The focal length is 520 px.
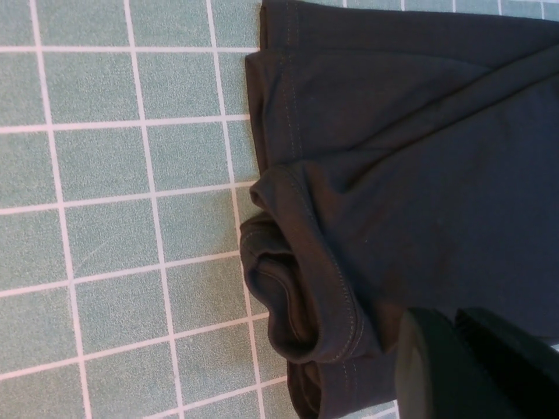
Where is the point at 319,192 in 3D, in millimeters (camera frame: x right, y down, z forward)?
(23, -9, 299)

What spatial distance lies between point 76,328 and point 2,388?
42mm

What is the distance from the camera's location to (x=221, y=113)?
0.302m

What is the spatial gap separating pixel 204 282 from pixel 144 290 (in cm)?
3.4

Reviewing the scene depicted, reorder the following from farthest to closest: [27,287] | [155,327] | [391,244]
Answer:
[391,244]
[155,327]
[27,287]

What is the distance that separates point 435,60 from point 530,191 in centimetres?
11.0

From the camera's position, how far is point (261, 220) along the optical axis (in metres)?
0.298

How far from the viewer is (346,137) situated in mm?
329

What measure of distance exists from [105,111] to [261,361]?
0.166 metres

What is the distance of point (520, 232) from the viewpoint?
1.205 ft

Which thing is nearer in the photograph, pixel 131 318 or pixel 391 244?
pixel 131 318

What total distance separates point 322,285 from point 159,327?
3.62 inches

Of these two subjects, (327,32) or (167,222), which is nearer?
(167,222)

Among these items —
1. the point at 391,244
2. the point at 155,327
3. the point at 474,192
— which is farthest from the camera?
the point at 474,192

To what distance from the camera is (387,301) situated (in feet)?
0.995

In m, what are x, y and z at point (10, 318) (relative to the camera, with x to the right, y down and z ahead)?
(-0.129, 0.052, 0.247)

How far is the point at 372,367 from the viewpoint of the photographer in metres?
0.291

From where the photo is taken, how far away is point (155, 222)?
0.282 meters

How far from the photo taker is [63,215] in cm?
26.0

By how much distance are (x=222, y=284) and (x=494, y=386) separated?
222 mm

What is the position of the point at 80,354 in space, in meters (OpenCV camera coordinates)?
(-0.101, 0.073, 0.261)

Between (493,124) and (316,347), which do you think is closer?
(316,347)

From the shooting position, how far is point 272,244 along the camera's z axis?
0.905 ft
